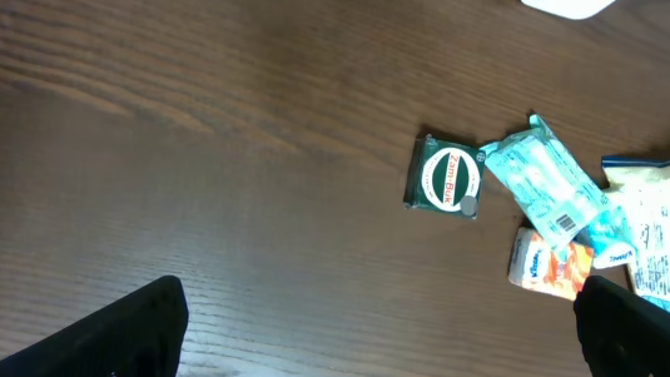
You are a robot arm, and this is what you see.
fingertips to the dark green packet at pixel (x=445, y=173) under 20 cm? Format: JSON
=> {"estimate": false}
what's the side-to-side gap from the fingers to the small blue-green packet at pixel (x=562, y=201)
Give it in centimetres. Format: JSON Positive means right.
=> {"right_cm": 17.1}
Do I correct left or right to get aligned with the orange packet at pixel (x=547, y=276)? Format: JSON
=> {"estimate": "right"}
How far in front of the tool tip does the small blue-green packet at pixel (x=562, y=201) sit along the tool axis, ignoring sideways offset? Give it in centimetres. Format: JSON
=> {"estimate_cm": 24.7}
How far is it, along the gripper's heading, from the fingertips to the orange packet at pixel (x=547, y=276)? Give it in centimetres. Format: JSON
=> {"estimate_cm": 22.1}
